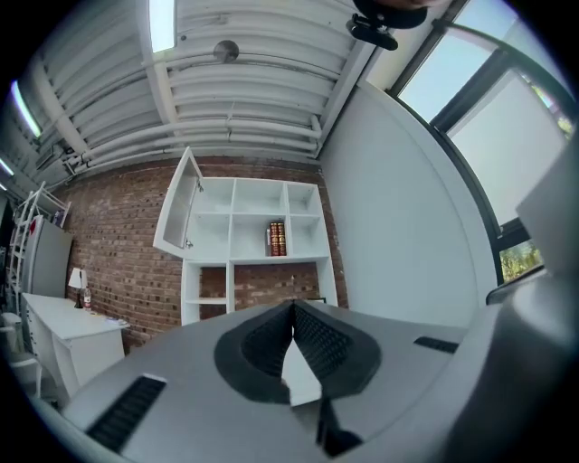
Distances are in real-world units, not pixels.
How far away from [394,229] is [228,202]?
1.341m

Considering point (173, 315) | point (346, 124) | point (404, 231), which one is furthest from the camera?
point (346, 124)

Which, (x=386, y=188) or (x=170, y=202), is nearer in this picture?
(x=170, y=202)

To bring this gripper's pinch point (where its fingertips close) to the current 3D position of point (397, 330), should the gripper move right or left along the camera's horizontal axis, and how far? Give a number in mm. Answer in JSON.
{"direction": "right", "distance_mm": 45}

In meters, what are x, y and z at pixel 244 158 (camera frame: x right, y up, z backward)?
(-0.556, 0.908, -1.498)

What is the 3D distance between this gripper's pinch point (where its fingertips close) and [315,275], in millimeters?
1169

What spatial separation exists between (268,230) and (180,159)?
1.523 meters

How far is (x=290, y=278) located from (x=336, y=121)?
1.816 meters

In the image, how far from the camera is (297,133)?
1.246m

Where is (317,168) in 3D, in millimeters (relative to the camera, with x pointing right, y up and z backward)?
(359, 874, -1728)

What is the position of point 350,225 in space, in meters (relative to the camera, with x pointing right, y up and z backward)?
(0.566, 0.071, -1.226)

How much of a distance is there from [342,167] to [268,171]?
82.9 cm

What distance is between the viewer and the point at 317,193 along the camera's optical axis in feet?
3.792

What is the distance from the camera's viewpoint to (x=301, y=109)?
1.307 meters

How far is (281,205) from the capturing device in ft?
3.807

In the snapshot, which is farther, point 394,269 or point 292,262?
point 292,262

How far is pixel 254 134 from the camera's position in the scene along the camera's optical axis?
1296 mm

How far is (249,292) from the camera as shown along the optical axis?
1026mm

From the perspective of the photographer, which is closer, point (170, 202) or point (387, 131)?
point (170, 202)

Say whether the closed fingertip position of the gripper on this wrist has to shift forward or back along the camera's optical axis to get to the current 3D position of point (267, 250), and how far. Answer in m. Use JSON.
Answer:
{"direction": "forward", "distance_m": 0.870}

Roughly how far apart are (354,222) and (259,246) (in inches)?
34.22

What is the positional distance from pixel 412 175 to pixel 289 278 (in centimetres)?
116.5

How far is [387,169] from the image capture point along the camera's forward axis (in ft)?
2.623

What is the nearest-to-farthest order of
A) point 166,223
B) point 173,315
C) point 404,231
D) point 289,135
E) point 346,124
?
point 166,223, point 404,231, point 173,315, point 346,124, point 289,135

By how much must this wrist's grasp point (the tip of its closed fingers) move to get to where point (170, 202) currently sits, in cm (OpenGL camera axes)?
(-62.7, 21.4, -45.4)

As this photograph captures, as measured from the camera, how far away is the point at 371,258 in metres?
0.976

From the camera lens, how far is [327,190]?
1.601 meters
